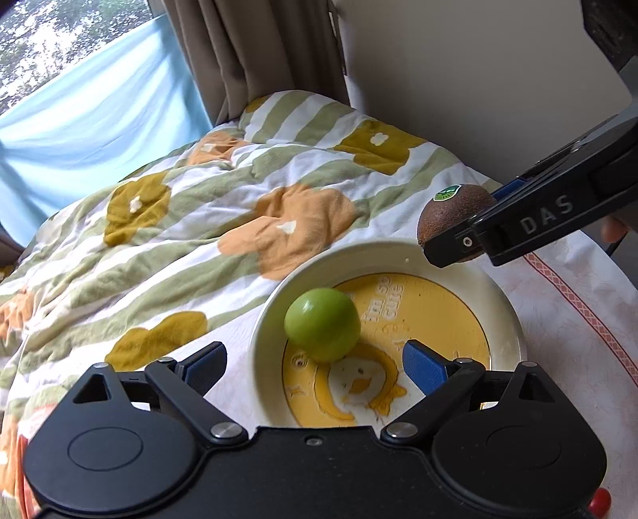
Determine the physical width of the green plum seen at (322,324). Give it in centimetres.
5.3 cm
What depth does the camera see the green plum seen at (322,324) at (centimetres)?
19.7 cm
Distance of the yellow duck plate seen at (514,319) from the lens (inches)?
7.2 in
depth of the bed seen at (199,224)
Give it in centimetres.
64.2 cm
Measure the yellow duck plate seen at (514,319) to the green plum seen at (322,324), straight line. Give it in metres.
0.144 m
